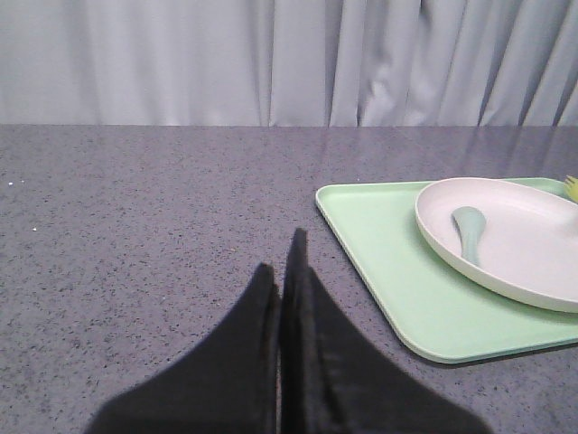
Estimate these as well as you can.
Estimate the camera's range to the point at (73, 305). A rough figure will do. 349 millimetres
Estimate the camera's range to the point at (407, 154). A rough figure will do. 702 millimetres
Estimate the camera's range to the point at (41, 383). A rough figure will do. 288 millimetres
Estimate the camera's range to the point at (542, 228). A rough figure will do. 521 millimetres
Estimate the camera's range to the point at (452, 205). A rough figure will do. 534 millimetres
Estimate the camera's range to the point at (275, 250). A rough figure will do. 440 millimetres
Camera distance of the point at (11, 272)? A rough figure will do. 374 millimetres
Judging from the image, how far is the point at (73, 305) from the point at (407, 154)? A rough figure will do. 524 millimetres
